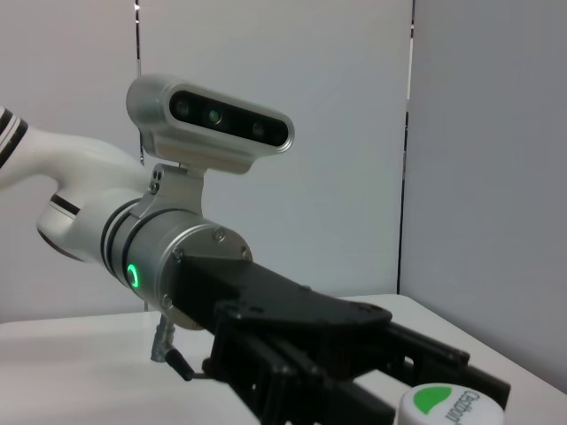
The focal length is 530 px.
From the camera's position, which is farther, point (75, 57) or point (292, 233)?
point (292, 233)

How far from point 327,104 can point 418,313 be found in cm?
33.4

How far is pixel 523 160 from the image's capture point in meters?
0.637

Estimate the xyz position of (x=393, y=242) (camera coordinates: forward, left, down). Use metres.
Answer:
(0.878, -0.171, 0.047)

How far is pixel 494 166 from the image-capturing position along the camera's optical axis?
68.2 centimetres

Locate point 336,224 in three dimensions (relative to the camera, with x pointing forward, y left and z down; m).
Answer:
(0.836, -0.073, 0.017)

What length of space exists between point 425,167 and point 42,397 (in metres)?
0.593

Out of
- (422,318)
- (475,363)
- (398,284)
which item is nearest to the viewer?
(475,363)

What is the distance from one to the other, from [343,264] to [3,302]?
1.575 ft

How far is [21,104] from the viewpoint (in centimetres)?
66.7

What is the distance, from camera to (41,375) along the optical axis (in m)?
0.549

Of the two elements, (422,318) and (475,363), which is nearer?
(475,363)

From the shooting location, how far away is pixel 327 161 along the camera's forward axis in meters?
0.815

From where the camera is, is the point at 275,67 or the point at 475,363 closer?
the point at 475,363

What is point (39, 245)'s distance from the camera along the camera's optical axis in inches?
27.59

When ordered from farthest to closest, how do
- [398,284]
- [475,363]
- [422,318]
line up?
[398,284] > [422,318] > [475,363]

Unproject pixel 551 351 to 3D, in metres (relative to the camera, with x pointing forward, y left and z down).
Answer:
(0.600, -0.290, 0.152)

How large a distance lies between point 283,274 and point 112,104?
1.121 ft

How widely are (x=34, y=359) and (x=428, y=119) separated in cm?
61.4

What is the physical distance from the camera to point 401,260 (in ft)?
2.922

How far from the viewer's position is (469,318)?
732 millimetres

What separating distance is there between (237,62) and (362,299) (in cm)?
40.0

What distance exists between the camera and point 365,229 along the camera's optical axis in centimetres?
85.5
